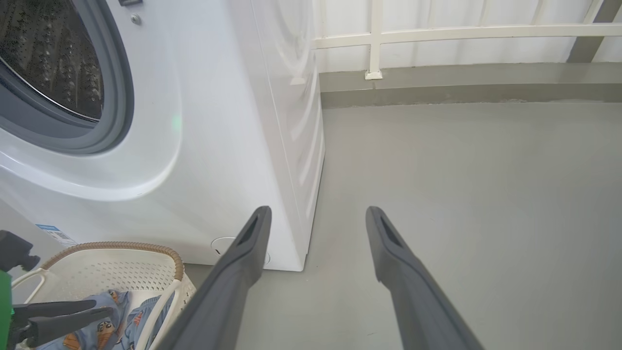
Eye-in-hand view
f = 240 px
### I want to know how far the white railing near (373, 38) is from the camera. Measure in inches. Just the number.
33.4

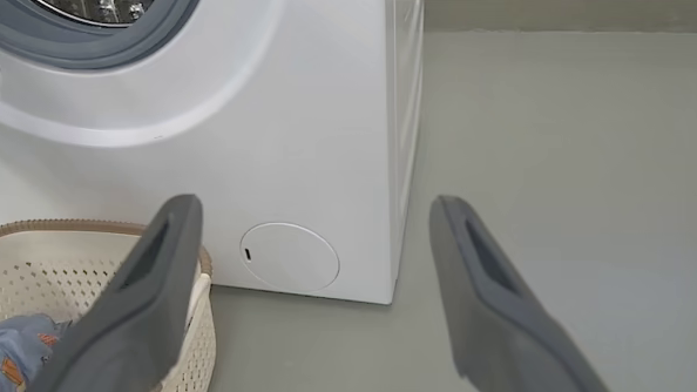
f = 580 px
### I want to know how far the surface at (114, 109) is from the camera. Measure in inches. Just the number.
20.7

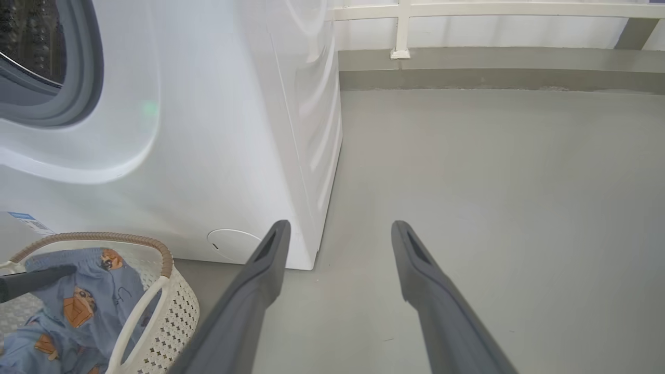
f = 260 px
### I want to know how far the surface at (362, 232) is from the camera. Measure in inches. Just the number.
18.8

